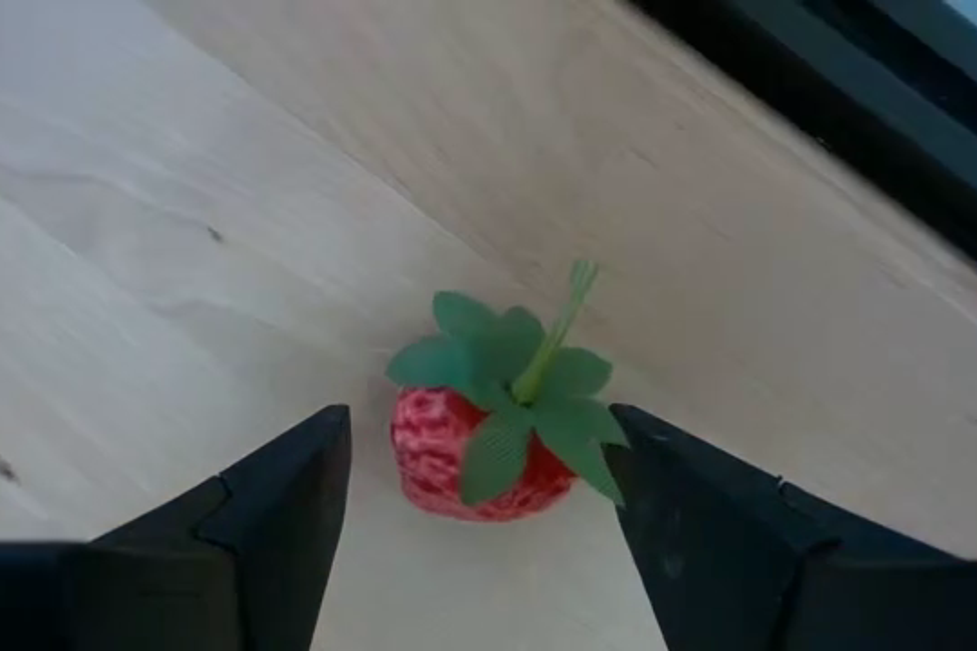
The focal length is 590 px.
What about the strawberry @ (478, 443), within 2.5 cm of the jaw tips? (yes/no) Yes.
